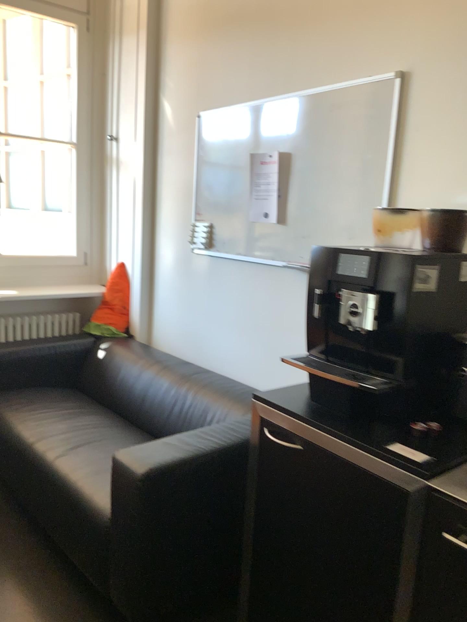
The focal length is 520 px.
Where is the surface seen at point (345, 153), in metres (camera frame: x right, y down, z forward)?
(0.41, -0.58, 1.92)

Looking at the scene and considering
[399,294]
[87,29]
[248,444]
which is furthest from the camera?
[87,29]

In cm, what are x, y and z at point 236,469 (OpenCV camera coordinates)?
(0, 55, 179)

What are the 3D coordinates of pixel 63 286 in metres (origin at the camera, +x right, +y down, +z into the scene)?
(-1.14, -0.15, 3.45)

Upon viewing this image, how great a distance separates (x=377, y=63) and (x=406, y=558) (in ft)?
5.13

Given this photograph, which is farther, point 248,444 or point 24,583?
point 24,583

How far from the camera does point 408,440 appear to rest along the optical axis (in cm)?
128

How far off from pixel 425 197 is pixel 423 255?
1.47 ft

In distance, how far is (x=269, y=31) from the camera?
7.30 ft

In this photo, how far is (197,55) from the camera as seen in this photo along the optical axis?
2.65 meters

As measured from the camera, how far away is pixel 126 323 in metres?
3.26

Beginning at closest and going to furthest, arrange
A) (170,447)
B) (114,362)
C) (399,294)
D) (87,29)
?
(399,294) → (170,447) → (114,362) → (87,29)

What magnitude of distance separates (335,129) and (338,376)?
103 centimetres

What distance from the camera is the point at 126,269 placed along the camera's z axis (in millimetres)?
3279

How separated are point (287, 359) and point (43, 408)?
60.2 inches

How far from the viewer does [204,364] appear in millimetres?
2758

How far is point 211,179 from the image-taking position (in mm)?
2584

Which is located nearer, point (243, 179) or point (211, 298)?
point (243, 179)

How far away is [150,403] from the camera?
2531 mm

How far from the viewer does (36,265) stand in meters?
3.37

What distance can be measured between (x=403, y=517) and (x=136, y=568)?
893 mm

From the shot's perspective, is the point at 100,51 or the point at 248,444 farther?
the point at 100,51

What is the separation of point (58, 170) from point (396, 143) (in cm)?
265
